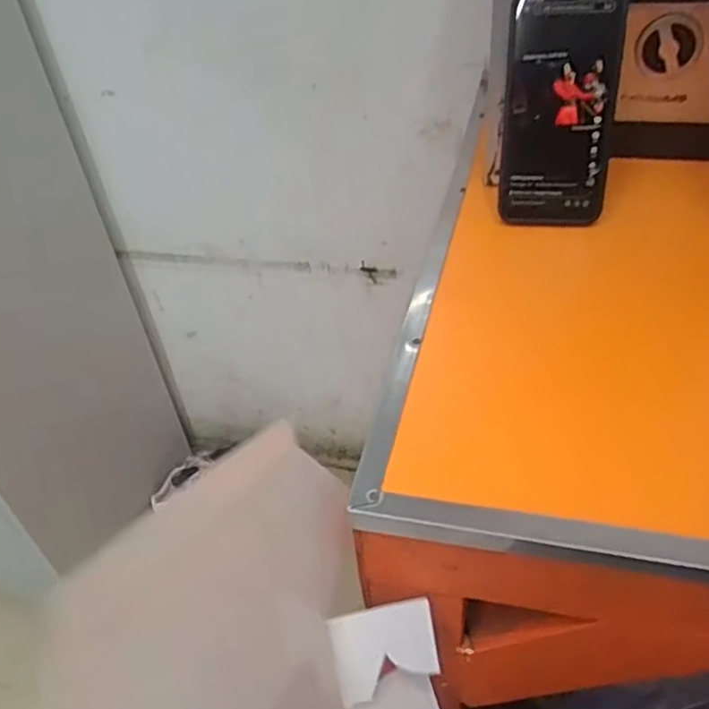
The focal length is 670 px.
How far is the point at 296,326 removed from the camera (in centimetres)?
126.1

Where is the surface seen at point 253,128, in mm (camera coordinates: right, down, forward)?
(-155, -347, 1047)

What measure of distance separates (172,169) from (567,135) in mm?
751

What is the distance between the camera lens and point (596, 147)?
528 millimetres

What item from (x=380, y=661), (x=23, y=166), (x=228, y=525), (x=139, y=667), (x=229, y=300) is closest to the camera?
(x=139, y=667)

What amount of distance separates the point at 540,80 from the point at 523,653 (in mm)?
417

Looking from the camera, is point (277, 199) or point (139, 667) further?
point (277, 199)

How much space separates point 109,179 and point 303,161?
0.341 m

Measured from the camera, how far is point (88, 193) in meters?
1.111

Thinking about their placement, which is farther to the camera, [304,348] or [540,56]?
[304,348]

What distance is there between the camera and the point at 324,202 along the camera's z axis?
1.086 metres

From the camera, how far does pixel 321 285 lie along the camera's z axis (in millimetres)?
1184

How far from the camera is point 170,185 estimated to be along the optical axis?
3.705ft

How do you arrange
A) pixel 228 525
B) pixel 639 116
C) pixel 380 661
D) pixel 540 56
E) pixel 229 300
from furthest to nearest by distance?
pixel 229 300 → pixel 639 116 → pixel 540 56 → pixel 380 661 → pixel 228 525

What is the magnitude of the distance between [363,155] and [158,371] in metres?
0.629

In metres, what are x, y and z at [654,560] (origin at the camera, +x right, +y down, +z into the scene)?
(0.148, 0.101, 0.326)

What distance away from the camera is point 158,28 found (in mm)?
978

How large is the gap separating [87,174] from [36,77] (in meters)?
0.164

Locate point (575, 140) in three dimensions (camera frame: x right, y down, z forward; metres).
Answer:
(0.173, -0.167, 0.533)

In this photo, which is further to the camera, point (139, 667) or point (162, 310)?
point (162, 310)

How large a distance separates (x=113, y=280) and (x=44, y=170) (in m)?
0.222

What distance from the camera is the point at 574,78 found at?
0.515 metres

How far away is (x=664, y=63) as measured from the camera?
56.7 cm
